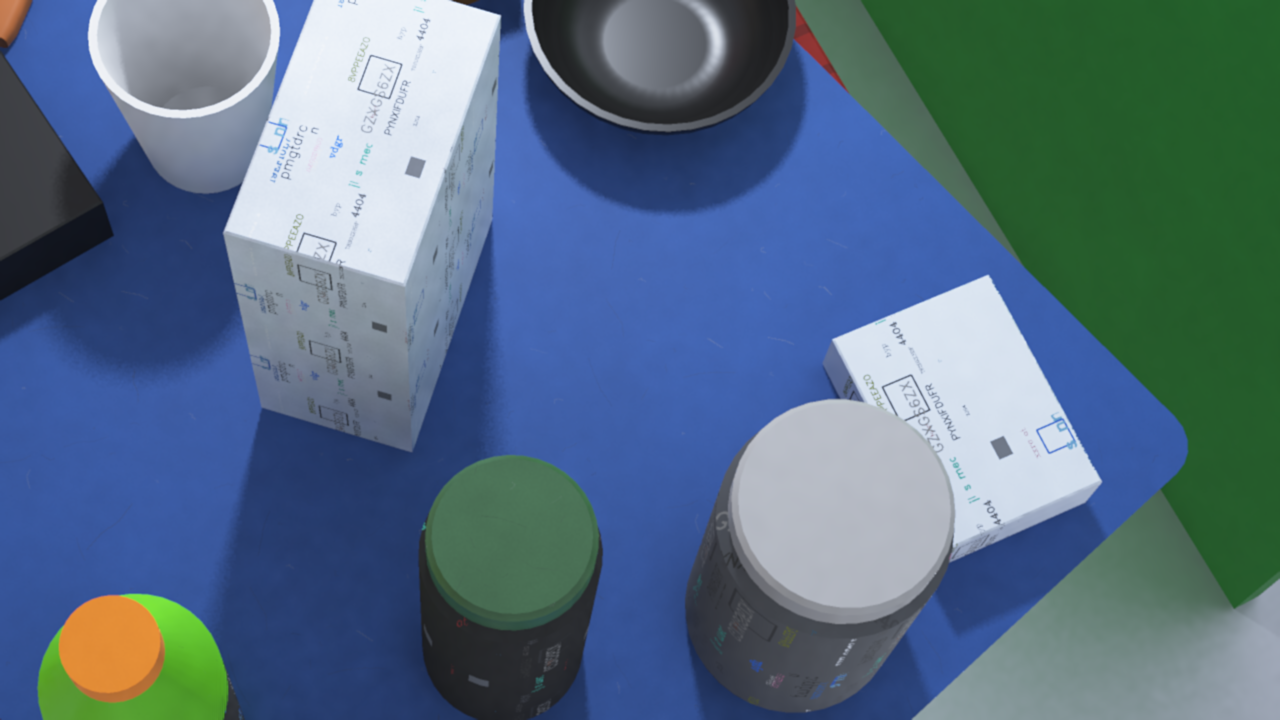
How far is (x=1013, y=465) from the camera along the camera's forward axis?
907 mm

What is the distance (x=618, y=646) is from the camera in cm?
89.9

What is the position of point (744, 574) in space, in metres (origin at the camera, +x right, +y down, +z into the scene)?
(0.035, 0.071, 0.786)

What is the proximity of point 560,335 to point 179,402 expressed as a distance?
15.1 cm

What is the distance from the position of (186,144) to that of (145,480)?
12.9 cm

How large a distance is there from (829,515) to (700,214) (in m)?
0.220

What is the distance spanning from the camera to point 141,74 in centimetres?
93.1

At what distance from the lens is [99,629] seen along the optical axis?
0.716m

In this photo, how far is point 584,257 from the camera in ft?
3.132

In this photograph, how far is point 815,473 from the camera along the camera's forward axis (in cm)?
78.2

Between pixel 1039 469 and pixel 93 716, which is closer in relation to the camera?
pixel 93 716

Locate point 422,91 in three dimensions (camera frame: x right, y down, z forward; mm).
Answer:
(-72, -89, 788)

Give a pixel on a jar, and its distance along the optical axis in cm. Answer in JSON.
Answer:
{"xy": [507, 586], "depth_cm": 75.1}

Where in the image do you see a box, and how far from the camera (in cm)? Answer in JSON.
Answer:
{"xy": [971, 409], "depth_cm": 91.4}

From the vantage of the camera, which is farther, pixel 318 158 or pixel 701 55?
pixel 701 55

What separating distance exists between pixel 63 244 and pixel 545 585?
0.925 feet

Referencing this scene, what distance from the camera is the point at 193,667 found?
0.749 metres

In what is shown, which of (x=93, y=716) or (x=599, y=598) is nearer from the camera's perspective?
(x=93, y=716)

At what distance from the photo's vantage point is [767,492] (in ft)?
2.555
